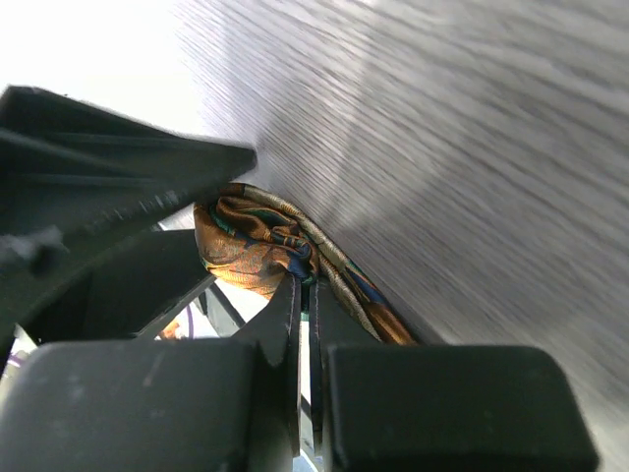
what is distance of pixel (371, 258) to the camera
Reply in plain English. I'd estimate 12.6 cm.
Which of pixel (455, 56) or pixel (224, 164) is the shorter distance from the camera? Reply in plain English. Should be pixel (455, 56).
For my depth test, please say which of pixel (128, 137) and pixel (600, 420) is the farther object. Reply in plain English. Farther: pixel (128, 137)
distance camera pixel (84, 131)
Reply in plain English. Somewhere near 12.9 cm.
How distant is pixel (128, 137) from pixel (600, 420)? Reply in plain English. Estimated: 15.7 cm.
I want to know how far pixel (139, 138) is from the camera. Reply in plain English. Pixel (139, 138) sits about 13.5 cm away.
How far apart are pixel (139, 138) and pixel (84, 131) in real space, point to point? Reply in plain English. It comes to 1.7 cm.
